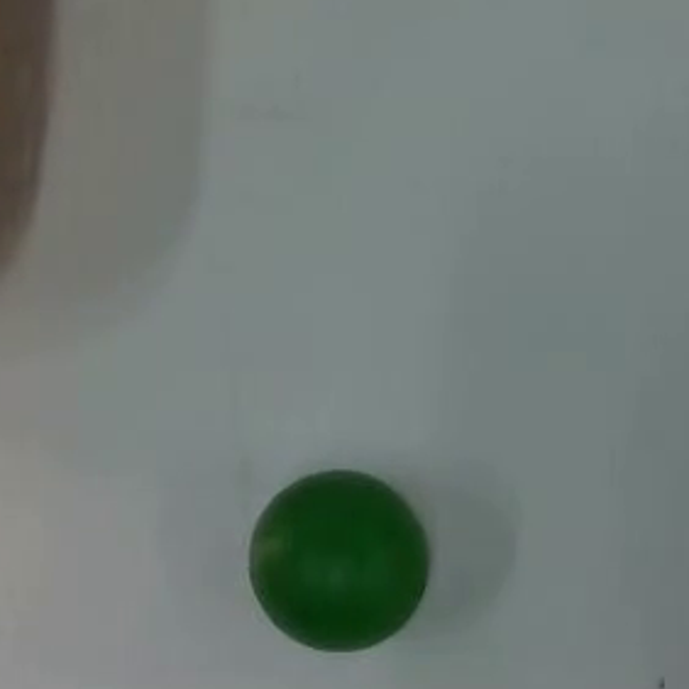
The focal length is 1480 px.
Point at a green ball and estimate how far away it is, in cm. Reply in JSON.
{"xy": [338, 553], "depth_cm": 34.8}
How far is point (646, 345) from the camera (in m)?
0.398
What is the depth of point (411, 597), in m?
0.356
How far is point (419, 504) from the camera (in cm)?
38.7
